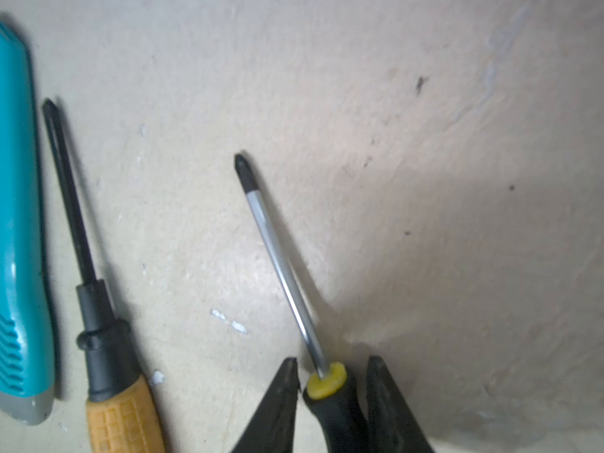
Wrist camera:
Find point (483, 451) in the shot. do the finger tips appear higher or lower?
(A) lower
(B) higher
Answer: B
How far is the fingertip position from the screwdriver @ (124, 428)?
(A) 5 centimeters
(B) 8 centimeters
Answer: B
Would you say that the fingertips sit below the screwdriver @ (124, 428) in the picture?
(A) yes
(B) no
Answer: B
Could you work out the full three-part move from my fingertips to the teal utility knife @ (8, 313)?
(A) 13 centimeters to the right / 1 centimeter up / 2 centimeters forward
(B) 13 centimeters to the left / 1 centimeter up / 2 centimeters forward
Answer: B
